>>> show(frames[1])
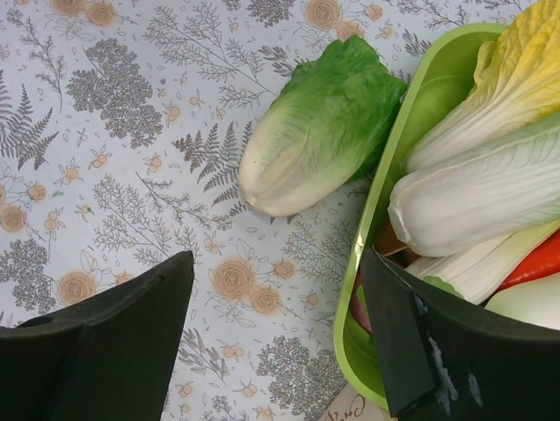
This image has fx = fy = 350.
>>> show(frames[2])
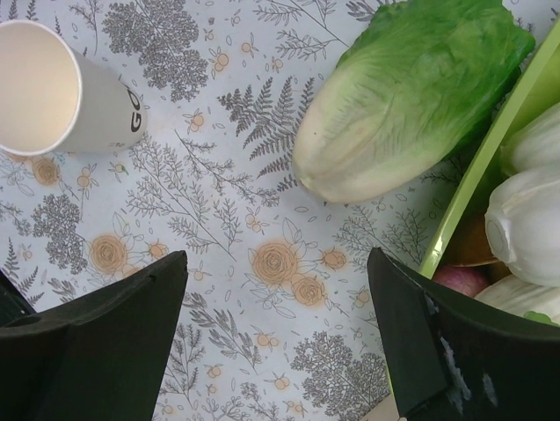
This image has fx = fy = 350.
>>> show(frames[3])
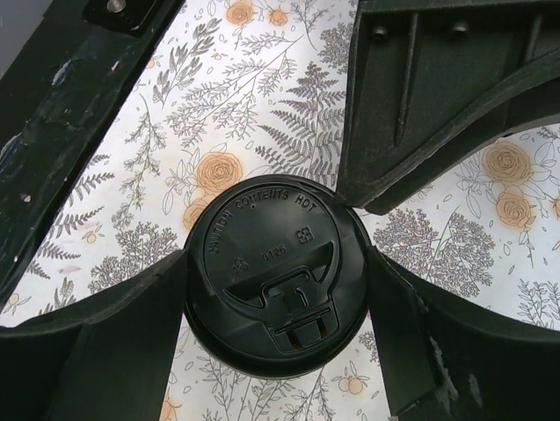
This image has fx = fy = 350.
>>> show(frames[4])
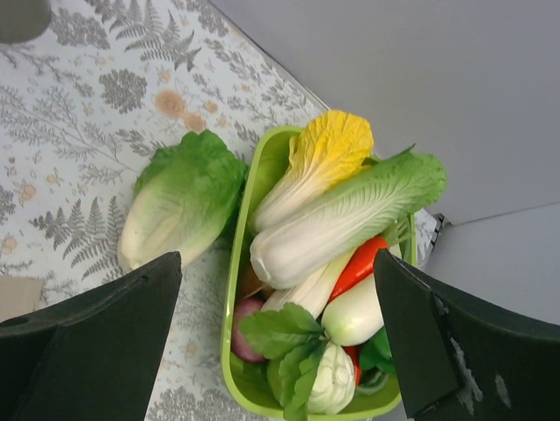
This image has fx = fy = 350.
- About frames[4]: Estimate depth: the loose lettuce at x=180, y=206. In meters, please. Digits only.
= 0.355
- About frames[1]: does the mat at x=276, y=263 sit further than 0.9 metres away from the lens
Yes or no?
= no
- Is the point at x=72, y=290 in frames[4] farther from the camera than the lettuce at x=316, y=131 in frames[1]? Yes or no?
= yes
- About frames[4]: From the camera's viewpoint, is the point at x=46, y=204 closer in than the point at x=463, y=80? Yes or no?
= yes
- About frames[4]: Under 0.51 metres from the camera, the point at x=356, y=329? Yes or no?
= yes
